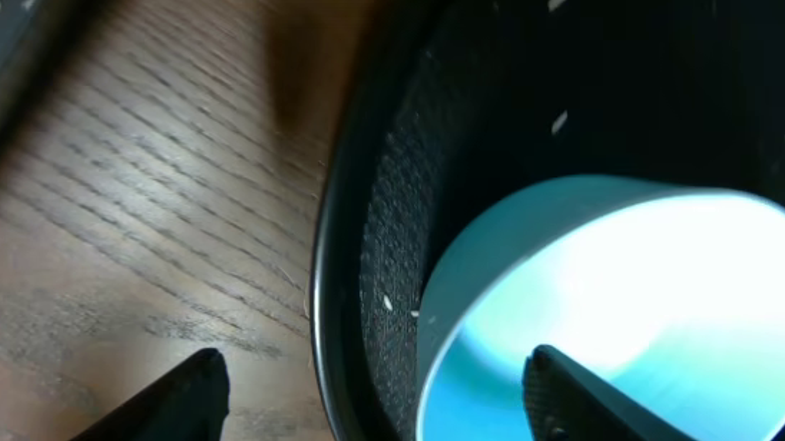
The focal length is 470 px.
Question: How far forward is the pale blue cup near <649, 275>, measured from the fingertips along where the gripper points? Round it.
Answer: Around 2 inches to go.

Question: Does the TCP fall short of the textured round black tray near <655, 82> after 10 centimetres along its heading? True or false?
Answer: False.

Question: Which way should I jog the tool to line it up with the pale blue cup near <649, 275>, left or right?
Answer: That's right.

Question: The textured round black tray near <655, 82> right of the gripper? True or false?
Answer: True.

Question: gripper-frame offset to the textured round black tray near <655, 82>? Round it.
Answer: Shift 3 inches right, 2 inches up and 3 inches forward.

